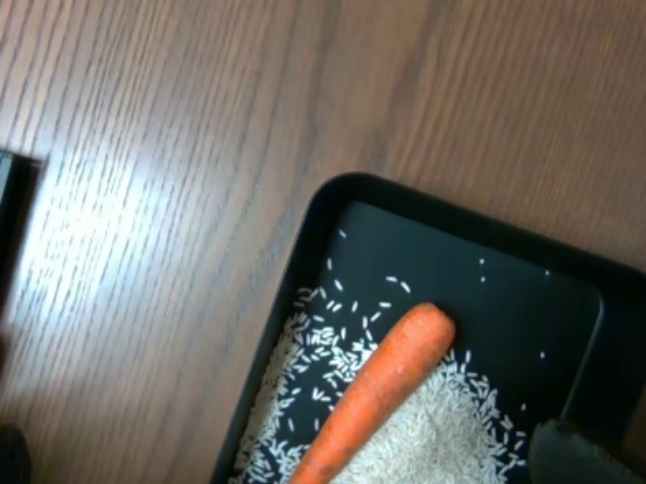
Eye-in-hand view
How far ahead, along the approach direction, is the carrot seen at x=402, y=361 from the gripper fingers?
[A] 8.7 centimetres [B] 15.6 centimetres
[B] 15.6 centimetres
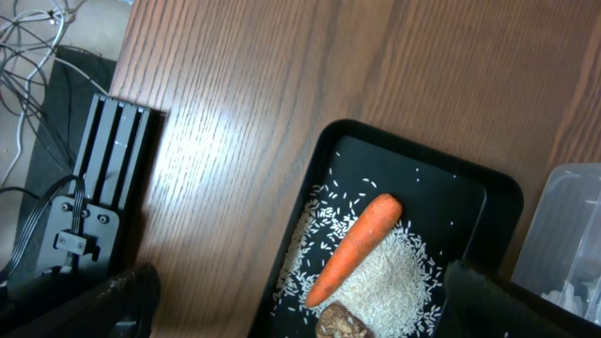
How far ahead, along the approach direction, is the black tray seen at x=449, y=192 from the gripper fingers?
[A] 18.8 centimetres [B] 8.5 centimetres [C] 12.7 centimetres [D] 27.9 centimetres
[A] 18.8 centimetres
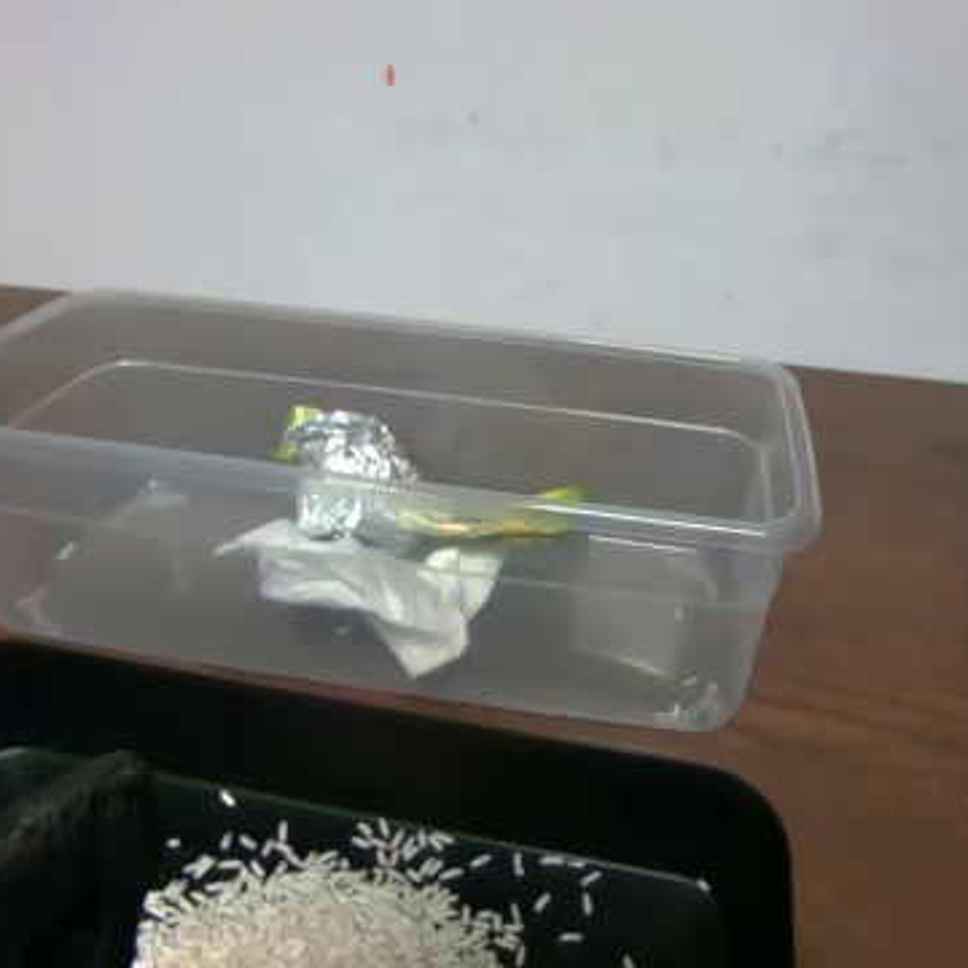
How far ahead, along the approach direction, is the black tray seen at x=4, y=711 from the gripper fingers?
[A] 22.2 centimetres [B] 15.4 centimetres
[B] 15.4 centimetres
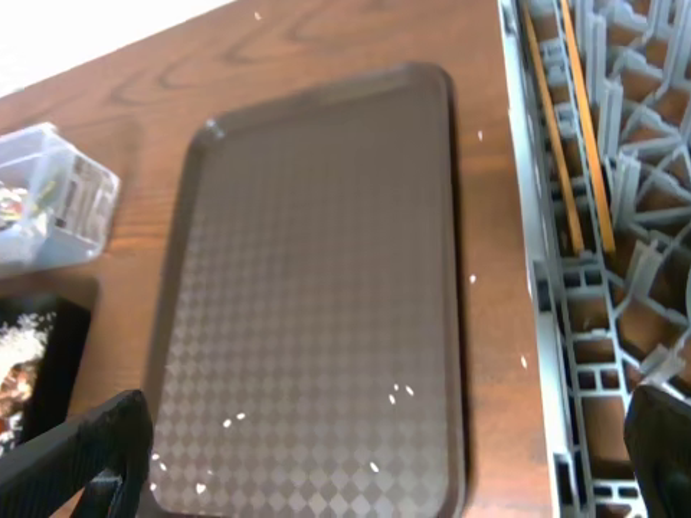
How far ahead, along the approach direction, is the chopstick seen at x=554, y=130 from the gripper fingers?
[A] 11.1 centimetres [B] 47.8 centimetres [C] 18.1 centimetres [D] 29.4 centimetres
[D] 29.4 centimetres
